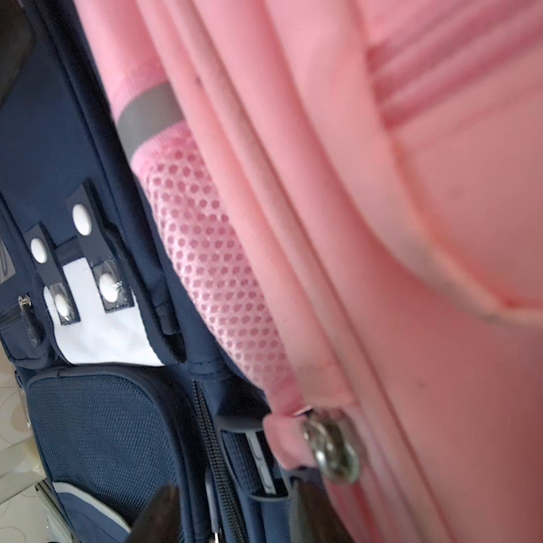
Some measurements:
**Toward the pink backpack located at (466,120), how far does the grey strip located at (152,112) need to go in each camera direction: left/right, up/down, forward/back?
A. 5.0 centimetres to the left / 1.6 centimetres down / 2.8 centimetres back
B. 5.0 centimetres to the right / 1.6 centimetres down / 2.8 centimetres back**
B. 5.0 centimetres to the right / 1.6 centimetres down / 2.8 centimetres back

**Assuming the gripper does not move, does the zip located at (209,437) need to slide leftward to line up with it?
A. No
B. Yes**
A. No

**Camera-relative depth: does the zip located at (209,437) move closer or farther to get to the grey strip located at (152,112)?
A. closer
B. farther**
A. closer

